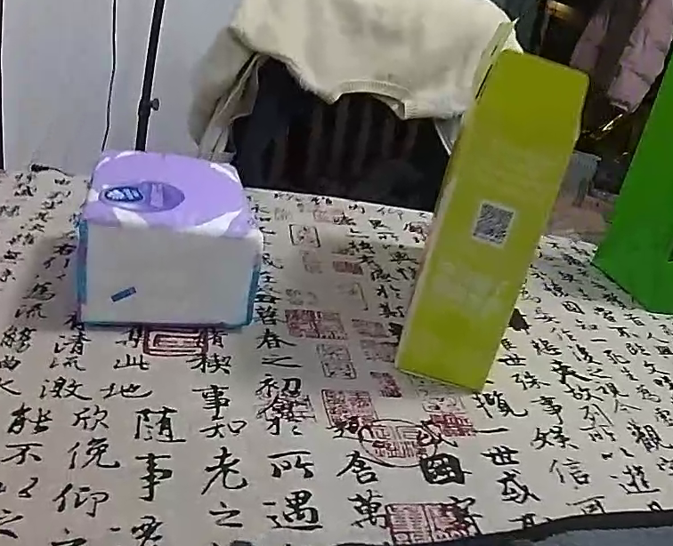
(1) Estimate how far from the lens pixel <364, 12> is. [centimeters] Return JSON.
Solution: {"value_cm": 122.8}
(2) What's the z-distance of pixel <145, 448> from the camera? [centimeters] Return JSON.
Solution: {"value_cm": 26.8}
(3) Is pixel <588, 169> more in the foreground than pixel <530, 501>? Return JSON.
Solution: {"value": false}
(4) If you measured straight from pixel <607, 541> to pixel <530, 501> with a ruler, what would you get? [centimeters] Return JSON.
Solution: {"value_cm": 4.6}
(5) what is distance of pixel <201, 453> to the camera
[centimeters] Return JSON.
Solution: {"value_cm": 27.1}
